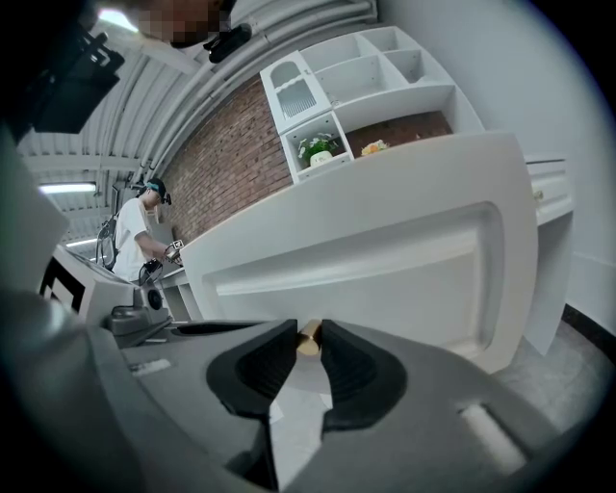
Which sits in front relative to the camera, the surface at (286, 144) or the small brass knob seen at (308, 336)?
small brass knob seen at (308, 336)

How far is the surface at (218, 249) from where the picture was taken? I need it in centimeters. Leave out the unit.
13

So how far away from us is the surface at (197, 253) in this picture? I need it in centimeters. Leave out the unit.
14

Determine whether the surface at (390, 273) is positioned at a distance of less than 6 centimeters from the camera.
no

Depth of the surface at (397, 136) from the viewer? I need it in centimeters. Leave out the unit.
70

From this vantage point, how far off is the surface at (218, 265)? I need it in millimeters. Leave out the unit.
132

